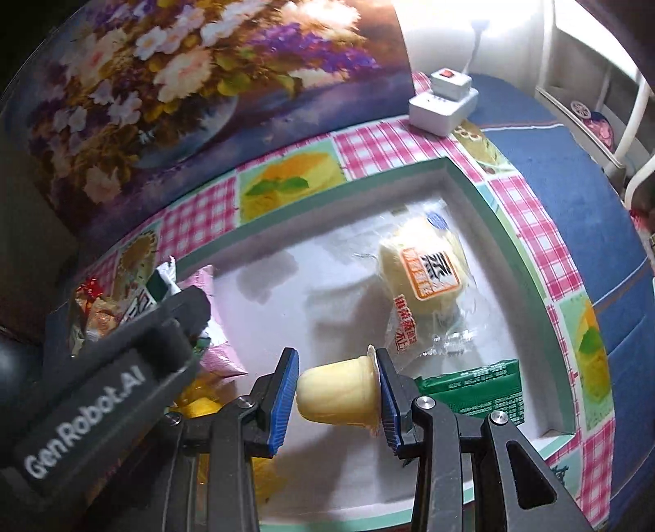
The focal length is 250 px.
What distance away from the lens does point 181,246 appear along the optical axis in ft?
0.813

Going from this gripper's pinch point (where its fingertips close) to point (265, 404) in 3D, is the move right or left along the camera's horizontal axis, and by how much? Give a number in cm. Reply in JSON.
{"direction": "left", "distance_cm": 2.3}

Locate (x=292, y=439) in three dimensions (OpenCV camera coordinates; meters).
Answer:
(-0.027, 0.105, 0.151)

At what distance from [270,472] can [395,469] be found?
0.079 meters

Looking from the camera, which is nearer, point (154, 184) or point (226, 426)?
point (226, 426)

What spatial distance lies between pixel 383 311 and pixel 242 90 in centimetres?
26.7

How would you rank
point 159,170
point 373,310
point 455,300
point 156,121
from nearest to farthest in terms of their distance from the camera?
1. point 455,300
2. point 373,310
3. point 156,121
4. point 159,170

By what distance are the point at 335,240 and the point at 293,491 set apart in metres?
0.197

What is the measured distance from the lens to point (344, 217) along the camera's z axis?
0.200m

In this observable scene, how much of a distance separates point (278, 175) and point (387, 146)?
0.119m

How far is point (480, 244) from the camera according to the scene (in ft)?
0.543

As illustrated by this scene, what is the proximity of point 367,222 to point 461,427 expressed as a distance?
16.4 centimetres

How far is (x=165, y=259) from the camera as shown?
0.250 meters

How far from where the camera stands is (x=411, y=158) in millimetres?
215

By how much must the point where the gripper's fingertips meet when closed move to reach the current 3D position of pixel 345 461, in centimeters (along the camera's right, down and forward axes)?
(0.8, 7.9, 0.9)

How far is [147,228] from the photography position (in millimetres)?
289

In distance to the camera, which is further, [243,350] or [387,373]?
[243,350]

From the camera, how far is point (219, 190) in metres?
0.265

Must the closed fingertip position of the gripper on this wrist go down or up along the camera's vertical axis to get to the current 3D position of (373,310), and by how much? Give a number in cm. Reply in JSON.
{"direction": "up", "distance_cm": 2.1}

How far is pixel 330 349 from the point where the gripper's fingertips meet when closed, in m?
0.039

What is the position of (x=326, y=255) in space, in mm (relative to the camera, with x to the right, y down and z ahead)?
(-4, -25, 194)

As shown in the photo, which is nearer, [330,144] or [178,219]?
[330,144]

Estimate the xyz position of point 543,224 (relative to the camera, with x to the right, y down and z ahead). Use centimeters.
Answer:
(18.9, -5.7, 15.9)

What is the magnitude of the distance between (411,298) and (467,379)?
0.059 meters

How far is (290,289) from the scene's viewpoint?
0.191 meters

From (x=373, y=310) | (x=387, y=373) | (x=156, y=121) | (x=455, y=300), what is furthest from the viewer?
(x=156, y=121)

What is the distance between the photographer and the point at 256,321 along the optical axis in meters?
0.189
